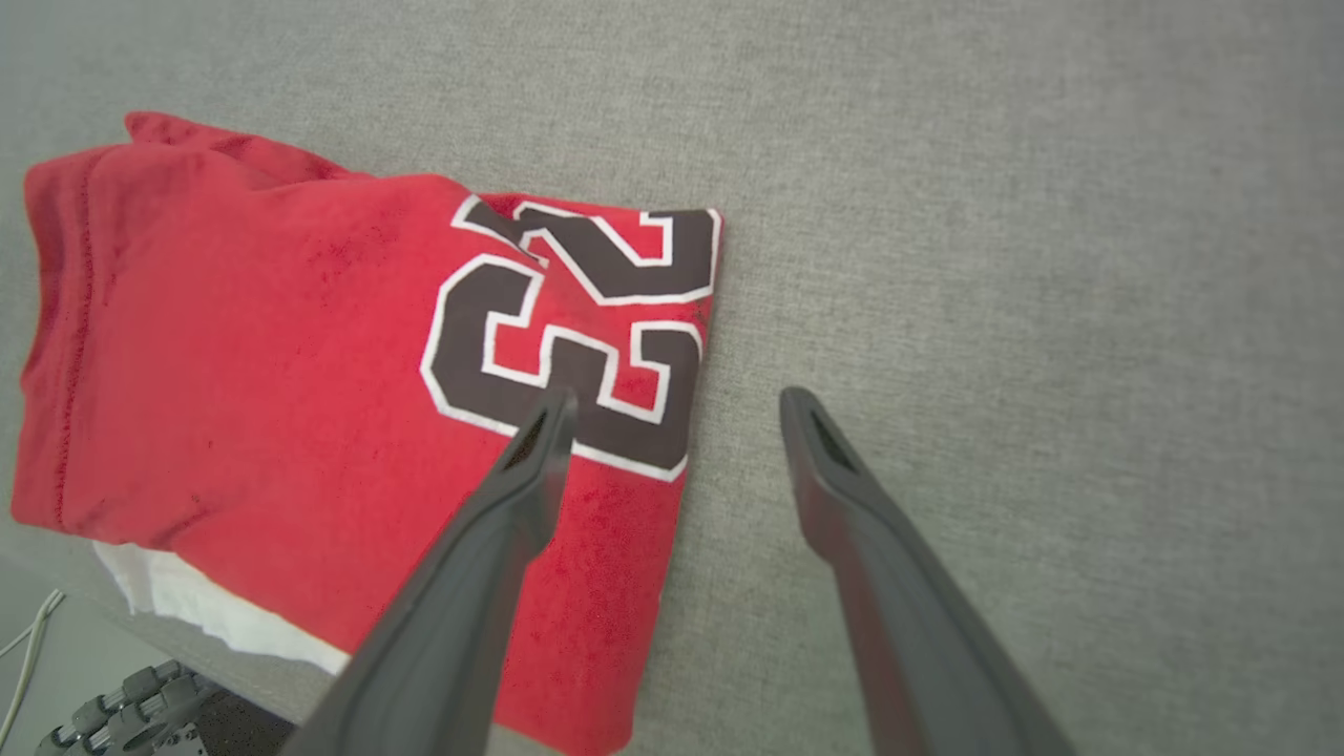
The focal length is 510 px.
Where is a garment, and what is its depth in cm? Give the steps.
Location: (315, 321)
Edges: (302, 627), (381, 179)
Size in pixels = sqrt((381 - 302)**2 + (627 - 179)**2) = 455 px
True size ~ 13.0 cm
Distance = focal length * true size / size in pixels = 510 * 13.0 / 455 = 14.6 cm
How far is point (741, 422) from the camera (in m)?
0.15
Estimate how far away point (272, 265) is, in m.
0.15
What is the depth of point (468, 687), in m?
0.06
